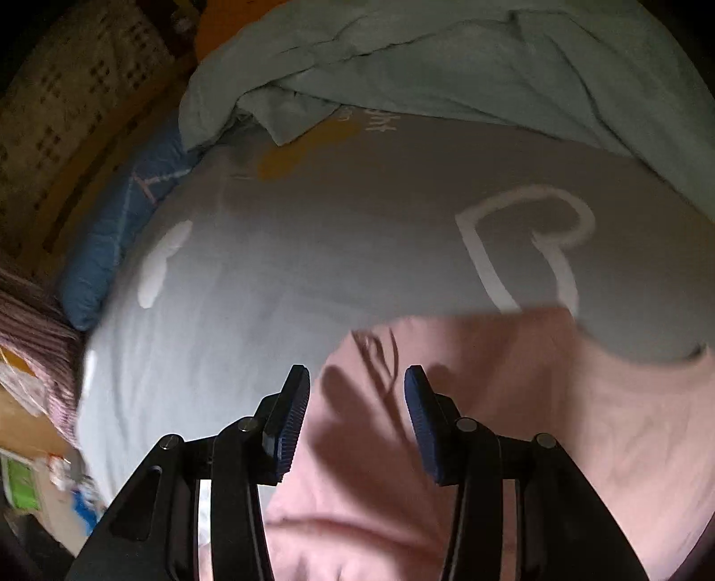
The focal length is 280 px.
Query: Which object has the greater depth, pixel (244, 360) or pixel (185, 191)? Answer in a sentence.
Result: From the camera's viewpoint, the farther of pixel (244, 360) and pixel (185, 191) is pixel (185, 191).
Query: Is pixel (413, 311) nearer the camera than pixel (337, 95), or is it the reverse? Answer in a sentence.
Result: The nearer to the camera, of pixel (413, 311) and pixel (337, 95), is pixel (413, 311).
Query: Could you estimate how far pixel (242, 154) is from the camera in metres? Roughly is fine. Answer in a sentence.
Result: The distance from the camera to pixel (242, 154) is 0.34m.
